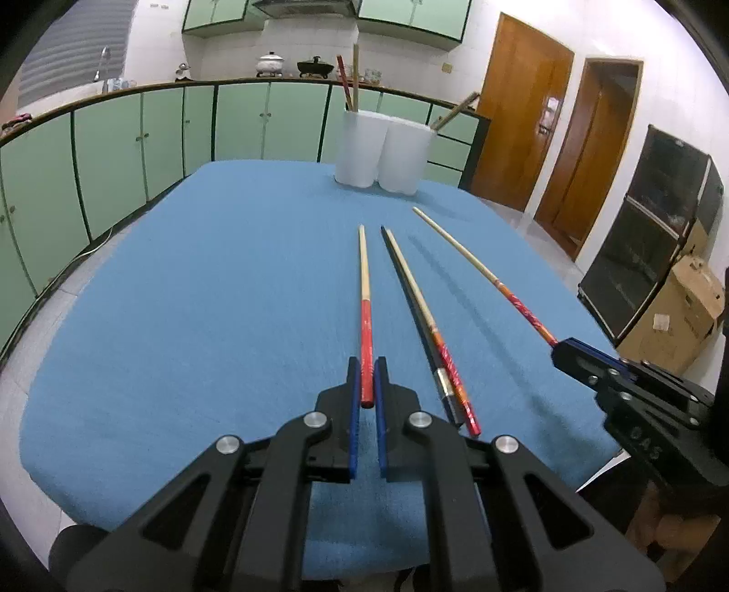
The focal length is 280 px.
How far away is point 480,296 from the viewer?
256 mm

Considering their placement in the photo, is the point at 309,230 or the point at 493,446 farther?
the point at 309,230

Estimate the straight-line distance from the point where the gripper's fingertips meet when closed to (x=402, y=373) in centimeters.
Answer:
5.0

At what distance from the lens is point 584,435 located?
14.8 centimetres

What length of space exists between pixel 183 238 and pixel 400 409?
270mm

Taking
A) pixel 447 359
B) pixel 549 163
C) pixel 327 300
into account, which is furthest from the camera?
pixel 549 163

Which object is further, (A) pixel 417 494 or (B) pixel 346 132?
(B) pixel 346 132

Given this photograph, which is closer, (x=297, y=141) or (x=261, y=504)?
(x=261, y=504)

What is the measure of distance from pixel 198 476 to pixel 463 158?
2.260 meters

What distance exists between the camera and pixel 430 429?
0.070 metres

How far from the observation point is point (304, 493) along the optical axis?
0.172 feet

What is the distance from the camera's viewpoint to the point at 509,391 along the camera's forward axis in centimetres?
17.4

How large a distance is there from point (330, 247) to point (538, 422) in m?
0.237

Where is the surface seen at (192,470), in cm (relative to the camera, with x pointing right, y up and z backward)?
(-4.2, -4.1, -4.8)

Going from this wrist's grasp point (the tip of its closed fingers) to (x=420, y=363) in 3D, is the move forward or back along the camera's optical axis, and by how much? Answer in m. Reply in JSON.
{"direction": "forward", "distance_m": 0.051}

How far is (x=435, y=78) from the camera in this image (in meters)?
1.847

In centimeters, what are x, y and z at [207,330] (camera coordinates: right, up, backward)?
(-10.6, -2.2, -16.5)

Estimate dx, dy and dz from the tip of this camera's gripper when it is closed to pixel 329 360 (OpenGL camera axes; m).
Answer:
(-0.023, -0.004, -0.040)

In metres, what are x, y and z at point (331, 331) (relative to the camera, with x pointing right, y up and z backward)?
(-0.024, -0.022, -0.188)

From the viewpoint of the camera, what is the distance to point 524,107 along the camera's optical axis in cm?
190.3

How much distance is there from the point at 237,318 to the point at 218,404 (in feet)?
0.217

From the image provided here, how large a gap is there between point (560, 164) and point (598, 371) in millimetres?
3048

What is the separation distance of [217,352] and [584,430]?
10.82 inches

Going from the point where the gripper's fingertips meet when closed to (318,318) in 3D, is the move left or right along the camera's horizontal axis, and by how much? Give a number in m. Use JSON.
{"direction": "left", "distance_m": 0.033}

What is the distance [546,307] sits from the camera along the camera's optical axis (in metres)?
0.272

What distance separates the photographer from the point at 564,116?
1815 millimetres

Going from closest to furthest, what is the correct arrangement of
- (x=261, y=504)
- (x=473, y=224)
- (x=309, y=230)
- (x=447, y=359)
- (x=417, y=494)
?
(x=261, y=504) → (x=417, y=494) → (x=447, y=359) → (x=309, y=230) → (x=473, y=224)
